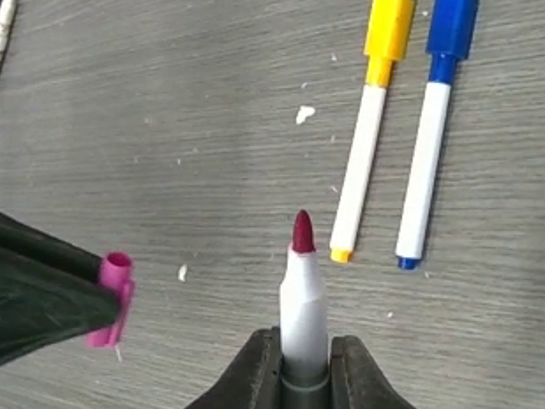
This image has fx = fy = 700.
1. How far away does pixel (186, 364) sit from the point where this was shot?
It's about 13.9 inches away.
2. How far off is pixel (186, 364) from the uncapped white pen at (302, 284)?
My estimate is 10.0 inches.
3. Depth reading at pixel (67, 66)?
Roughly 16.9 inches from the viewpoint.
